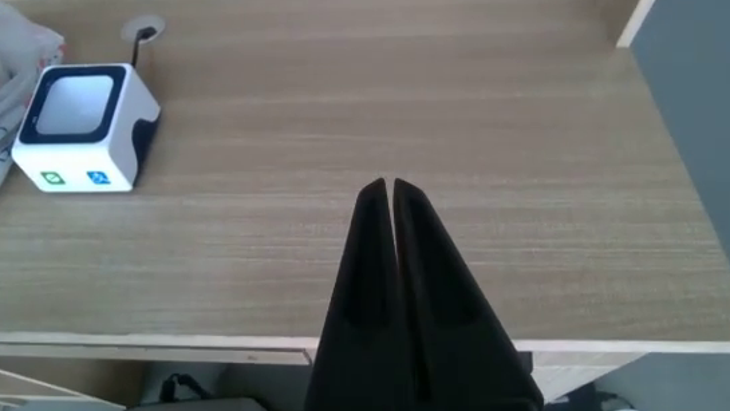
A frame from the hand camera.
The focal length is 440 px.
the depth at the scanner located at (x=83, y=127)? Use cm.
39

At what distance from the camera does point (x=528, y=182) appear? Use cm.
41

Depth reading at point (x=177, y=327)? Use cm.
35

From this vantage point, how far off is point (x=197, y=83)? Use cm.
52

